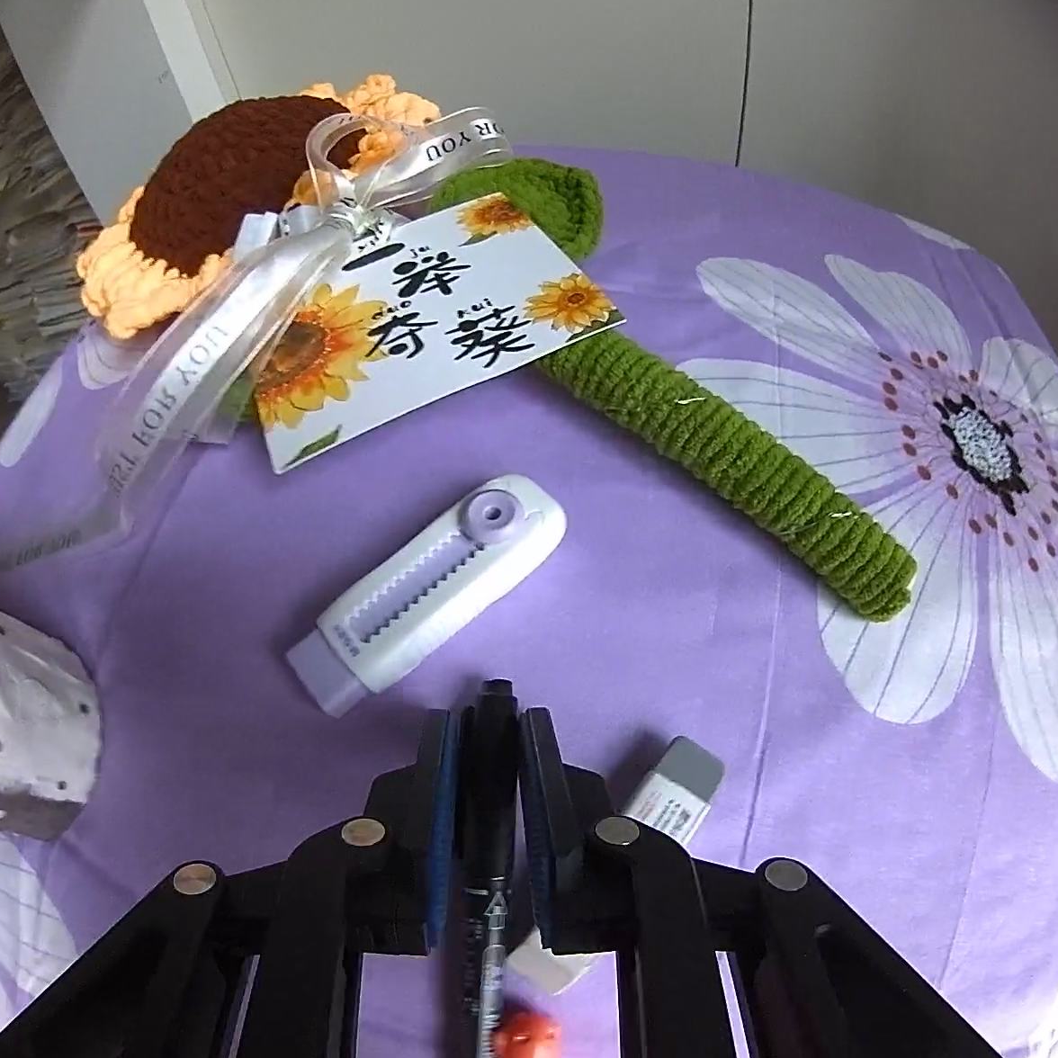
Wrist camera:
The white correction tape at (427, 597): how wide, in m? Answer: 0.025m or so.
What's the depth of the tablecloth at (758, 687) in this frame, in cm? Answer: About 12.4cm from the camera.
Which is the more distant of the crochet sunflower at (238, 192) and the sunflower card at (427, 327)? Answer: Probably the crochet sunflower.
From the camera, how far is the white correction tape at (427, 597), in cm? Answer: Roughly 13.0cm.
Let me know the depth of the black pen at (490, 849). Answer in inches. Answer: Estimated at 4.1in.
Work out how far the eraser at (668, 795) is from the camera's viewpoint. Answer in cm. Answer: Roughly 10.8cm.
